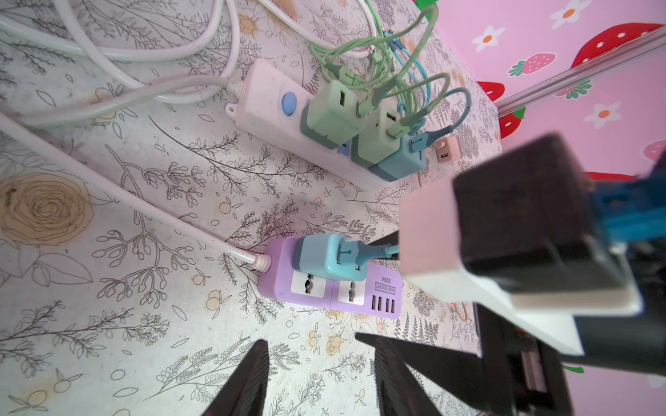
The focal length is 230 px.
The surface at (171,322) lies at roughly 15.5cm from the camera.
Along the camera's viewing axis, the surface at (275,155) is 22.0cm out.
Between the surface at (212,148) and the surface at (190,365), the more distant from the lens is the surface at (212,148).
The surface at (334,218) appears at a camera distance of 25.3cm.
The estimated depth of the surface at (82,241) from the camera is 13.5cm.
